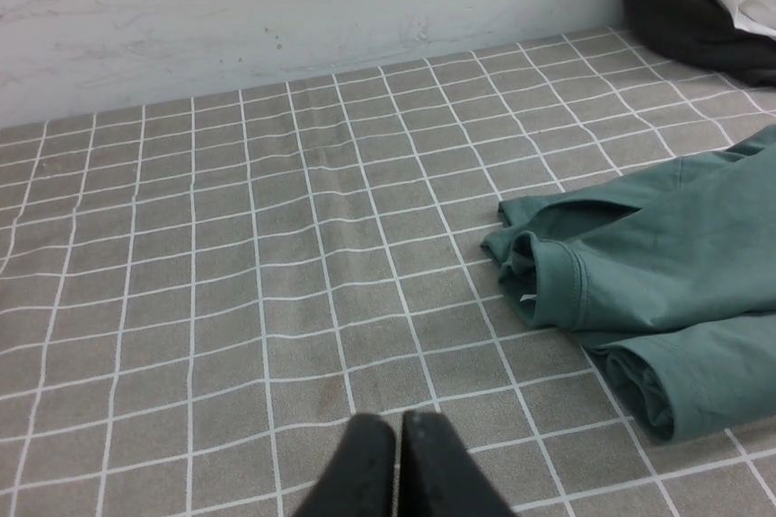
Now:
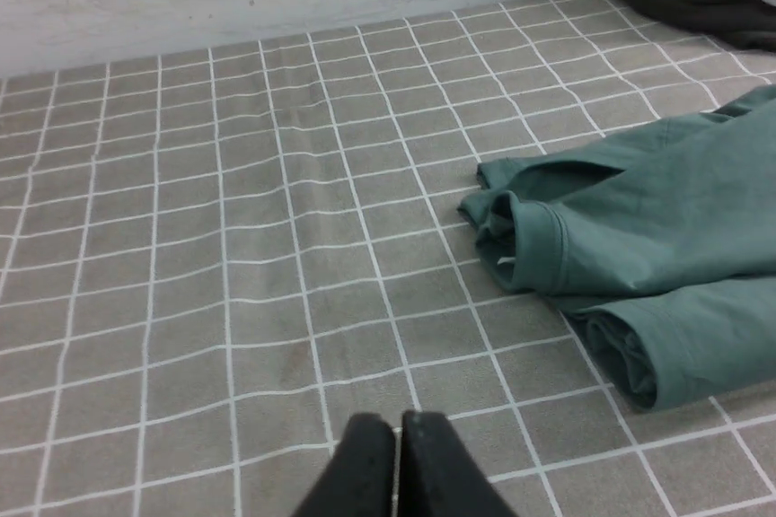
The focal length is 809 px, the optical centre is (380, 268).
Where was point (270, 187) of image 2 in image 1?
[301, 225]
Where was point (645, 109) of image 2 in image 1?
[660, 147]
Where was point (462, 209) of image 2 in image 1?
[485, 246]
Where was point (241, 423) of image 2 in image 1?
[281, 454]
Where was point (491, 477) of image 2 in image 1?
[516, 503]
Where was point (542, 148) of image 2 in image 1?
[560, 186]
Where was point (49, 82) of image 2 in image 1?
[88, 124]
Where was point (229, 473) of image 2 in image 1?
[272, 501]
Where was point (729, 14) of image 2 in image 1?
[741, 53]
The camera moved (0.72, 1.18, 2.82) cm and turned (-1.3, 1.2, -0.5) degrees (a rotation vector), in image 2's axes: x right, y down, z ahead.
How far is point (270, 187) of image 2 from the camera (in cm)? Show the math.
Match in image 1: (301, 225)
Lens distortion: small
Without the rotation = (301, 225) rotated by (1.3, -1.2, 0.5) degrees = (284, 206)
Disparity in y = 206 − 187 = 19 px
Pixels from centre = 206 − 268 = -62 px
Depth = (focal length × move down − pixels from centre × move ahead) / disparity = (809 × 1.18 − (-62) × 2.82) / 19 = (954.62 − (-174.84)) / 19 = 1129.46 / 19 = 59.4 cm
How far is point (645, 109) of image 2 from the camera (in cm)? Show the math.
Match in image 1: (660, 147)
Lens distortion: small
Without the rotation = (660, 147) rotated by (1.3, -1.2, 0.5) degrees = (643, 131)
Disparity in y = 131 − 109 = 22 px
Pixels from centre = 131 − 268 = -137 px
Depth = (focal length × move down − pixels from centre × move ahead) / disparity = (809 × 1.18 − (-137) × 2.82) / 22 = (954.62 − (-386.34)) / 22 = 1340.96 / 22 = 61.0 cm
